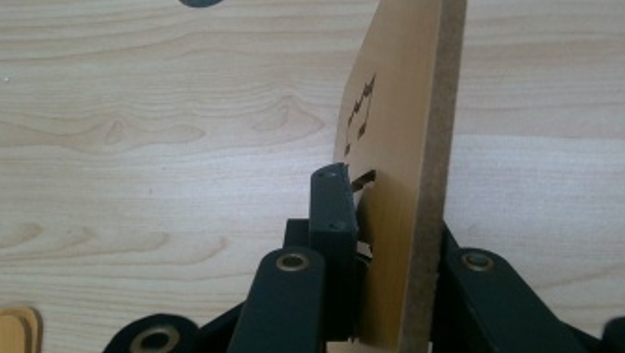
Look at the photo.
Which is closer to where the photo was taken from, the surface at [607, 245] or the surface at [347, 232]? It looks like the surface at [347, 232] is nearer.
depth from camera for the surface at [304, 288]
In inches, please. About 2.7 inches from the camera.
Compute the depth of the surface at [171, 122] in camera coordinates. In inches, please. I'd say 9.1 inches.
How far are the surface at [347, 232] and the surface at [17, 129] from each other? In inches, please. 10.5 inches
Does the camera see the surface at [17, 129] from a shorter distance than the surface at [461, 240]? Yes or no? No.
Tell me the distance from the viewpoint to the surface at [607, 183]. In inches, please. Approximately 6.6 inches.
